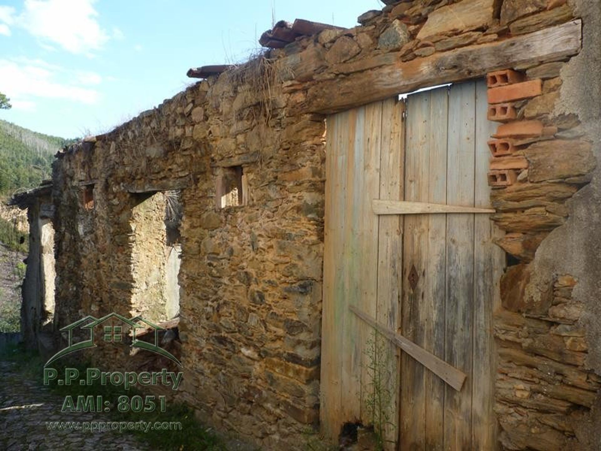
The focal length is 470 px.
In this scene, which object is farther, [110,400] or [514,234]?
[110,400]

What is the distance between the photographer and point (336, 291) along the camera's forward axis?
10.2 feet

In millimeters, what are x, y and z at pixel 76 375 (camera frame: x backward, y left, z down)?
(-6301, 3000, 2009)

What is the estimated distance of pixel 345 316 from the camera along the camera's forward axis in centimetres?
304

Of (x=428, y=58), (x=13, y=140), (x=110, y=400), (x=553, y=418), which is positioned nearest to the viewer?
(x=553, y=418)

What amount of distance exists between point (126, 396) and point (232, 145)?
3.30 meters

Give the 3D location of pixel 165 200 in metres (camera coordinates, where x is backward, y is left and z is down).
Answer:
(-6.84, 1.96, -0.36)

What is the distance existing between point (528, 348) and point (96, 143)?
578 centimetres

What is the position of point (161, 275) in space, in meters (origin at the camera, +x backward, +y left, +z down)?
(-5.93, 1.75, 0.63)

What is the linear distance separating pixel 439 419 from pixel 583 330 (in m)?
0.94

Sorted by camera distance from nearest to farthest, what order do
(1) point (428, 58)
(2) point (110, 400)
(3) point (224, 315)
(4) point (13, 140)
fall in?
(1) point (428, 58) → (3) point (224, 315) → (2) point (110, 400) → (4) point (13, 140)

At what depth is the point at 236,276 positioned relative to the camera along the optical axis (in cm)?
384

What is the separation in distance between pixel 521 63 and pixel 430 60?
0.49m

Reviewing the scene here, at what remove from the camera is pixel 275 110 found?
134 inches

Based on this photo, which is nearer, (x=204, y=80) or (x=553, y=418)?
(x=553, y=418)

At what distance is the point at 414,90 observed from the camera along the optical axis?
8.40 ft

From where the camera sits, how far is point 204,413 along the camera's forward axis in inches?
167

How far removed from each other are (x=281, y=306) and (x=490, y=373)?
150cm

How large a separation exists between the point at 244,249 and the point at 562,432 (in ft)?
8.01

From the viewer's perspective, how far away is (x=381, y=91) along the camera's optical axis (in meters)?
2.71

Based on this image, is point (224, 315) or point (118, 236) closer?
point (224, 315)

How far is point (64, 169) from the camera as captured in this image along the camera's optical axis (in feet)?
23.4

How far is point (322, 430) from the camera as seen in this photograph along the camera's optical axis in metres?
3.14
